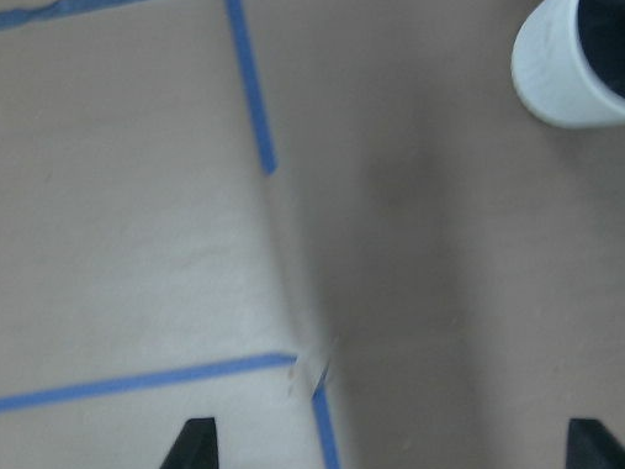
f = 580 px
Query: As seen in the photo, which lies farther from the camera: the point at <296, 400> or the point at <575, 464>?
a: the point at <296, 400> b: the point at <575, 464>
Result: a: the point at <296, 400>
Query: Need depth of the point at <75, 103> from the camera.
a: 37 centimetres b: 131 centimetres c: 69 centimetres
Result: a: 37 centimetres
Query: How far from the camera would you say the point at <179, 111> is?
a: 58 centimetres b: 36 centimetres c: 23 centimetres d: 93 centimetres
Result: b: 36 centimetres
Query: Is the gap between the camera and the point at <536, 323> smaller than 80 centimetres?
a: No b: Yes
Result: b: Yes
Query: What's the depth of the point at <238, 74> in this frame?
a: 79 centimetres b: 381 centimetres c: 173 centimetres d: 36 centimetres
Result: d: 36 centimetres
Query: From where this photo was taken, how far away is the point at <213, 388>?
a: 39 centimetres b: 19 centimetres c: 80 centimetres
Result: a: 39 centimetres
